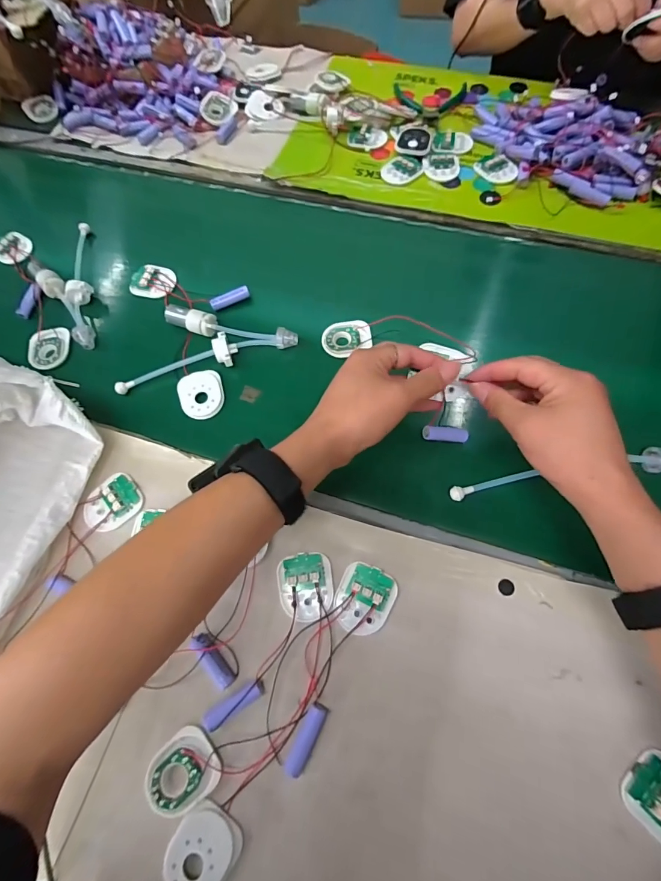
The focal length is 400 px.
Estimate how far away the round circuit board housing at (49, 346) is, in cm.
48.4
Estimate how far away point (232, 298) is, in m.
0.483
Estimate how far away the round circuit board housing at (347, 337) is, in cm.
46.4
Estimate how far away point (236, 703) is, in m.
0.319
